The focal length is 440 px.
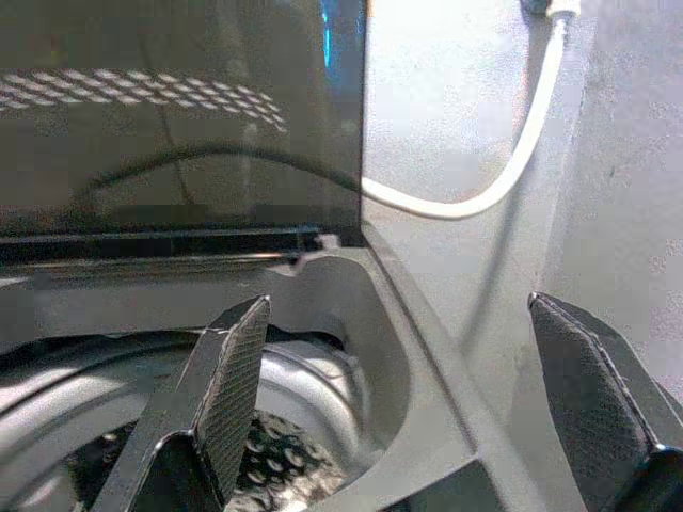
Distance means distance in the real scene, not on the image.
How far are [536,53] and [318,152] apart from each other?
38.5 centimetres

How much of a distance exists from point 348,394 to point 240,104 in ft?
1.010

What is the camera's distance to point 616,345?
0.081 metres

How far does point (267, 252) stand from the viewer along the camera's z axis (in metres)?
0.443

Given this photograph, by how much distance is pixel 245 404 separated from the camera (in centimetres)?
9.2

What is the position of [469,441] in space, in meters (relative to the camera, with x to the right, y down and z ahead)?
(0.066, 0.100, 0.231)

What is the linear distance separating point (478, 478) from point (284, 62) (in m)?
0.356

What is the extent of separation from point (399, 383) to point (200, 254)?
246mm

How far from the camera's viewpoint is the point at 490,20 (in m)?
0.574

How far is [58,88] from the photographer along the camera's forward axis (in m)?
0.368

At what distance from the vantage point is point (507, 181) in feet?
1.698

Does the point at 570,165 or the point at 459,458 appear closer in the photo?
the point at 459,458

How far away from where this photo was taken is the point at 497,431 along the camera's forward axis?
0.755 feet

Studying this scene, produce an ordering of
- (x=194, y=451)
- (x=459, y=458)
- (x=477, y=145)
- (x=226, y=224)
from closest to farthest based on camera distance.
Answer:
(x=194, y=451), (x=459, y=458), (x=226, y=224), (x=477, y=145)

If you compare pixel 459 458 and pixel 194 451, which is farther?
pixel 459 458

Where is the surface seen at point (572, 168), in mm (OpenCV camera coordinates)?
(356, -135, 679)

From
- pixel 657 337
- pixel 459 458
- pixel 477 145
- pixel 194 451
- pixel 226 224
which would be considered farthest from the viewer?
pixel 477 145

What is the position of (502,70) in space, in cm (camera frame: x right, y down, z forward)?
(21.9, -25.5, 60.4)

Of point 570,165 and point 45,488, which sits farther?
point 570,165

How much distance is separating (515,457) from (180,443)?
0.650 ft

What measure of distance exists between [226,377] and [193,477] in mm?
17

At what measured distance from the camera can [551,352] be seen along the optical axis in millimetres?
99

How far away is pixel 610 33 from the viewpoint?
59.5cm
